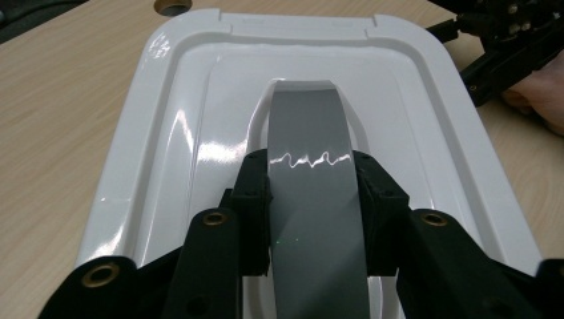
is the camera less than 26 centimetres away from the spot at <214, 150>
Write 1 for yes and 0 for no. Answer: 1
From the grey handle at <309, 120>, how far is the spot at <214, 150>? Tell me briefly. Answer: The distance is about 7 centimetres.
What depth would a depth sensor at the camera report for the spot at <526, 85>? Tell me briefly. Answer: About 27 centimetres from the camera.
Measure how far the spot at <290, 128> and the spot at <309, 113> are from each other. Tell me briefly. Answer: It's about 1 centimetre.
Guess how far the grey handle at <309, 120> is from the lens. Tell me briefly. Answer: Somewhere near 10 centimetres.
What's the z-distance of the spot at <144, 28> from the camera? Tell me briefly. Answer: Looks like 36 centimetres.
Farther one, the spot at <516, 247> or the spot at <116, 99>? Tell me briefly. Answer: The spot at <116, 99> is further.
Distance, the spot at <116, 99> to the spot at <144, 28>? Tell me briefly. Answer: Straight line: 11 centimetres.
